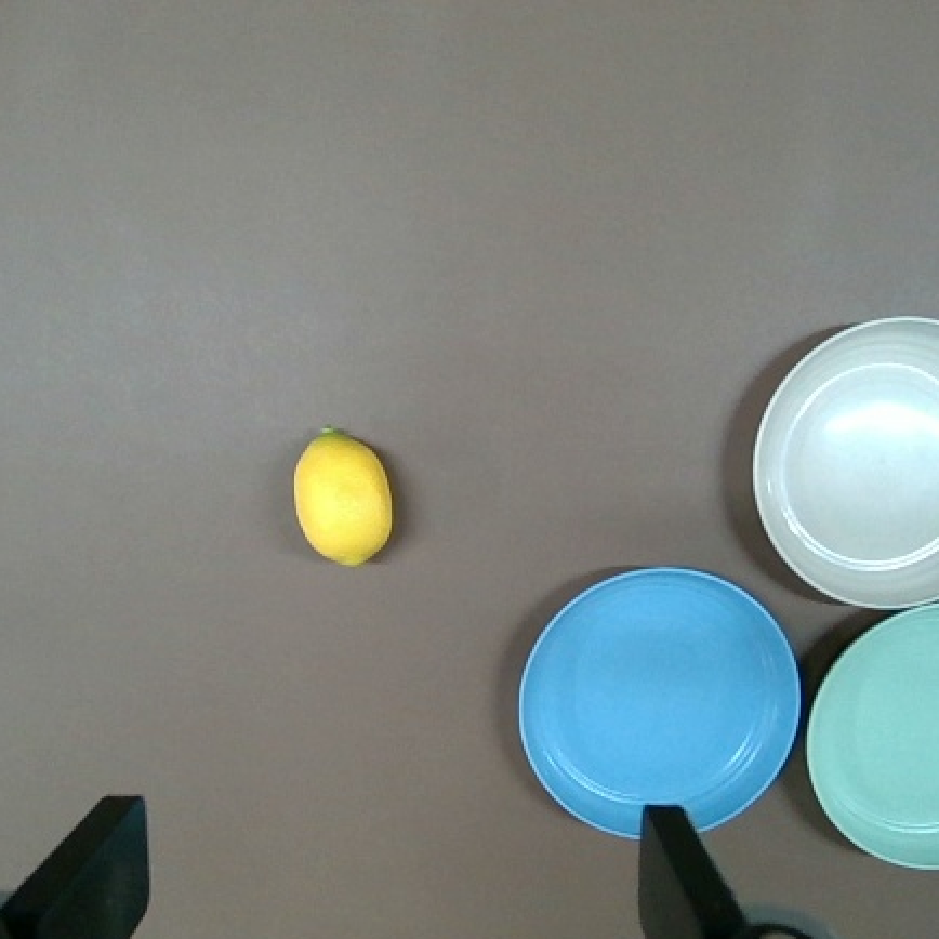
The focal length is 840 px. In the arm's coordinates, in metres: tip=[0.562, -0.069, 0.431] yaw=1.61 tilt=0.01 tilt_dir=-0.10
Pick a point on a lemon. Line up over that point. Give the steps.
Lemon: at (342, 496)
Going straight down, the gripper lands at: (435, 559)
Gap right in the picture ≈ -0.055 m
Gap up in the picture ≈ 0.050 m
Picture right, in the arm's axes = (cos(yaw), sin(yaw)) = (cos(1.61), sin(1.61)) = (-0.039, 0.999)
Picture up, in the arm's axes = (-sin(yaw), cos(yaw)) = (-0.999, -0.039)
Move = gap right × picture right + gap up × picture up = -0.055 × (-0.039, 0.999) + 0.050 × (-0.999, -0.039) = (-0.048, -0.057) m
New position = tip + move = (0.562, -0.069) + (-0.048, -0.057) = (0.514, -0.126) m
Distance to move = √((-0.048)² + (-0.057)²) = 0.075 m
Lined up before moving (within 0.02 m)? 0.075 ≥ 0.02, so no
